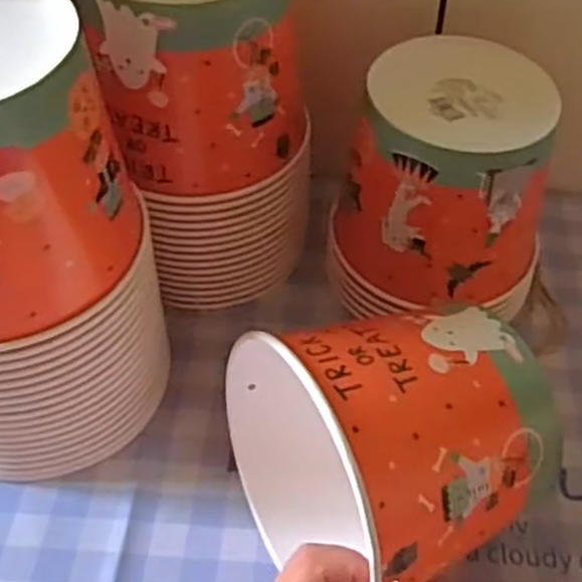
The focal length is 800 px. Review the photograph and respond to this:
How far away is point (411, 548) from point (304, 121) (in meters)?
0.32

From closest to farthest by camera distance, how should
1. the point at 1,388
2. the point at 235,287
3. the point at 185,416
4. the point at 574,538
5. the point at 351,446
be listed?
the point at 351,446 < the point at 1,388 < the point at 574,538 < the point at 185,416 < the point at 235,287

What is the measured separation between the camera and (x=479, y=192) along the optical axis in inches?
19.69

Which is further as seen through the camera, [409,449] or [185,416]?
[185,416]

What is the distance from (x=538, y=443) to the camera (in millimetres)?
419

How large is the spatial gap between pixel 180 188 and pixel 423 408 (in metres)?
0.24

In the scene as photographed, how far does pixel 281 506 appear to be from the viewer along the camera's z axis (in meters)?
0.49

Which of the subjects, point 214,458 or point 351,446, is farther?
point 214,458

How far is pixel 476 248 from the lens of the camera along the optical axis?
533 mm

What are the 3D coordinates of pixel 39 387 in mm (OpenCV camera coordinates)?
(-141, 54, 462)

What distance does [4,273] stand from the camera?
1.308ft

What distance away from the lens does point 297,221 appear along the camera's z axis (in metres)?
0.62

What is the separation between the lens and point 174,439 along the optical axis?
1.786 feet

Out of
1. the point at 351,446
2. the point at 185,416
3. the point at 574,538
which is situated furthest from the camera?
the point at 185,416

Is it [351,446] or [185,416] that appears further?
[185,416]

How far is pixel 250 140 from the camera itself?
0.52 m

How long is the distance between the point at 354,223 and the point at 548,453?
0.721 ft

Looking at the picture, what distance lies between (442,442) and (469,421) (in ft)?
0.07

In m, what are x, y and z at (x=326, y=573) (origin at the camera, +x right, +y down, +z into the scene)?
(0.017, 0.131, 0.373)

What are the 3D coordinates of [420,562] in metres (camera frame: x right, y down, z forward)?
(0.063, 0.132, 0.388)

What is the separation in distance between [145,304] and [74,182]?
0.427 feet

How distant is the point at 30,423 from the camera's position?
0.48 meters

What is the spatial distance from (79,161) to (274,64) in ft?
0.55
